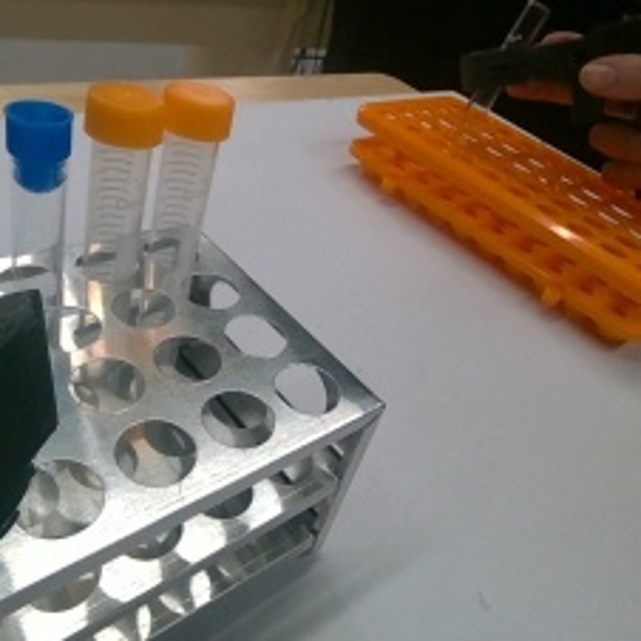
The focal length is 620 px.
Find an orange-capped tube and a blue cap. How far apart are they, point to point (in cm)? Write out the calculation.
Orange-capped tube: pixel (199, 106), depth: about 17.1 cm
Blue cap: pixel (35, 120), depth: about 15.3 cm
Offset across the image: about 4.0 cm
Depth offset = 17.1 - 15.3 = 1.8 cm
Straight-line distance = sqrt(offset across the image^2 + depth offset^2) = sqrt(4.0^2 + 1.8^2) = 4.4 cm
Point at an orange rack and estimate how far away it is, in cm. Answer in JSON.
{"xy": [608, 256], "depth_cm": 34.3}
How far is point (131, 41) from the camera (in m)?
1.652
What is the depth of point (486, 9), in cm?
130.4
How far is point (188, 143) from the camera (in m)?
0.176
